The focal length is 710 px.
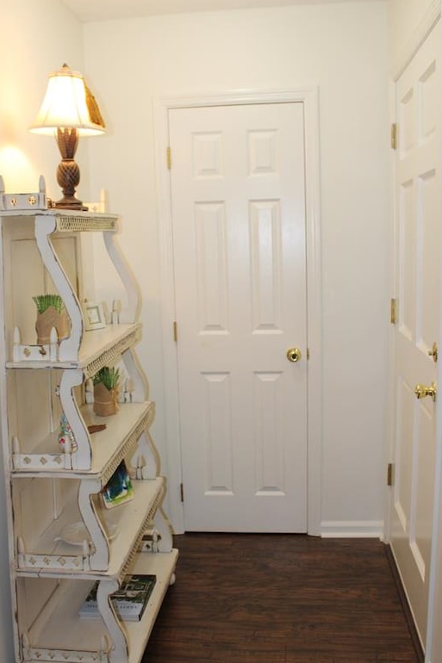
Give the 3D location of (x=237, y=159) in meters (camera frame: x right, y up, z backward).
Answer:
(0.07, 0.77, -3.21)

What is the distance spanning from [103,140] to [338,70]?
1.08 m

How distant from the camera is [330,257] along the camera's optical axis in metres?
3.21

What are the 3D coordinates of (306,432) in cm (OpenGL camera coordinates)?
(40, -47, -332)

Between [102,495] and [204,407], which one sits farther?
[204,407]

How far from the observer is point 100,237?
10.9ft

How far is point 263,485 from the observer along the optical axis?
3.38 metres

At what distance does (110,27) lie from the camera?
10.5ft

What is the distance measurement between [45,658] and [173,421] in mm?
1352

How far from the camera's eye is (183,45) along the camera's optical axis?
10.4 feet

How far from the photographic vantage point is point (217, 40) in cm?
316

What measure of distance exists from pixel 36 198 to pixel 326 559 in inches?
80.3

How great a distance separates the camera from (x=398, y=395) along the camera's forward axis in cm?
301

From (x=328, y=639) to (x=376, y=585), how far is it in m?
0.45

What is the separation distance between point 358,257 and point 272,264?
0.38 meters

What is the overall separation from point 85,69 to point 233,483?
2.03 m

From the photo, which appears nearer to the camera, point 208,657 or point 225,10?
point 208,657

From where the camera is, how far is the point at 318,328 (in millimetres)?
3244

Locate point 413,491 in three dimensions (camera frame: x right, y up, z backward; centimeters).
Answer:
(71, -59, -262)

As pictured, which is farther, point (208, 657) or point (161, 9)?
point (161, 9)

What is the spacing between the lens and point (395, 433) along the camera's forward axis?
307 centimetres
